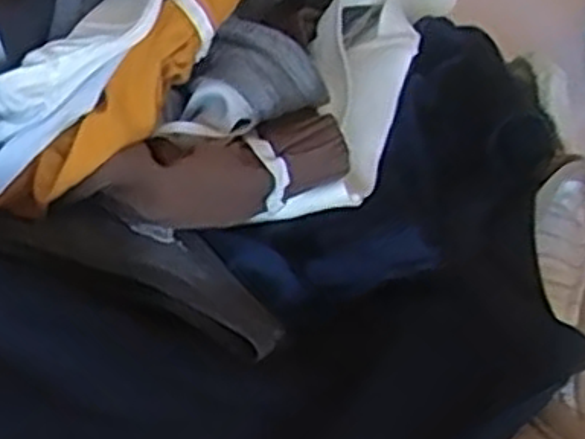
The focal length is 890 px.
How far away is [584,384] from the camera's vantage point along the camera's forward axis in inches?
17.18

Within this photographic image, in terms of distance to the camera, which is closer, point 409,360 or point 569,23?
point 409,360

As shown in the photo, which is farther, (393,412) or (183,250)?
(183,250)

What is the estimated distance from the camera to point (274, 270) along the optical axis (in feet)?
1.46

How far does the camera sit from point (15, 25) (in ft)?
1.49

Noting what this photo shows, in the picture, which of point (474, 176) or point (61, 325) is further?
point (474, 176)

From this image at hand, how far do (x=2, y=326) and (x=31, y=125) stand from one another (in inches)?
4.34

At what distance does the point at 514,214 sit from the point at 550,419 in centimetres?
13.7

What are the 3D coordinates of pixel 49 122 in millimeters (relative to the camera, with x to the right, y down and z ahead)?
(-116, -46, 427)

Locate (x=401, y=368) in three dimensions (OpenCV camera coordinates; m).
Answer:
(0.050, 0.069, 0.412)

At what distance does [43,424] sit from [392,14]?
33.0 centimetres

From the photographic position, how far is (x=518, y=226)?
51.3 centimetres

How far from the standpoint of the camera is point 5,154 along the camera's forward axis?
0.43 metres

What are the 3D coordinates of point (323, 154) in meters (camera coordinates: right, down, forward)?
(0.014, -0.030, 0.429)

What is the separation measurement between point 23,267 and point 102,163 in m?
0.07

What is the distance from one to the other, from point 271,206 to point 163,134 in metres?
0.07

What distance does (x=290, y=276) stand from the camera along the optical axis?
44.3 cm

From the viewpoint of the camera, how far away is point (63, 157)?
441mm

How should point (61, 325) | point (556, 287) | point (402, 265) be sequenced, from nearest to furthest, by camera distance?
point (61, 325) < point (402, 265) < point (556, 287)

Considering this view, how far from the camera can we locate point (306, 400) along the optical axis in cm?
38.6

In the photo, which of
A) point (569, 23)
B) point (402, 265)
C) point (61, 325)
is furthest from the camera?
point (569, 23)

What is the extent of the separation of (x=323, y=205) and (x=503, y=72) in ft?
0.68

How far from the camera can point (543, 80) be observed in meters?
0.58
